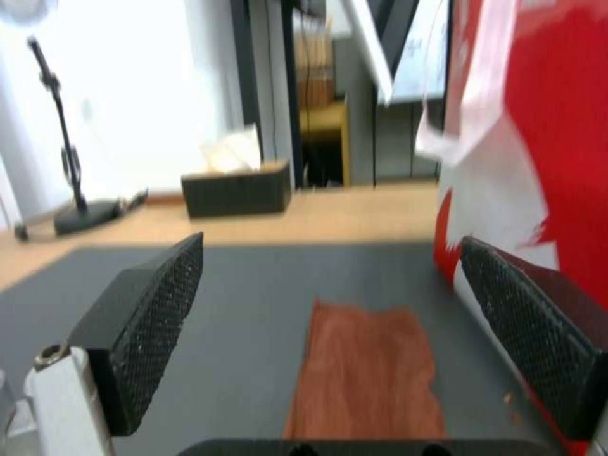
1. When you look at this photo, can you tell me which of the two, the spot at pixel 20,277 or the spot at pixel 391,33, is positioned farther away from the camera that took it?
The spot at pixel 391,33
2. Quick check: how far is the bag at 544,158 from the spot at pixel 346,295?
9.2 inches
3. What's the depth of the bag at 544,158 in this frame?
8.2 inches
